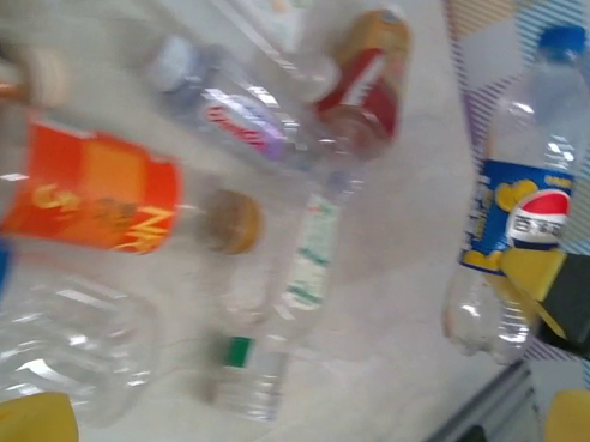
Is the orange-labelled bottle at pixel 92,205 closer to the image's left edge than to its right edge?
yes
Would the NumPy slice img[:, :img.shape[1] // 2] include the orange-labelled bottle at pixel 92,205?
yes
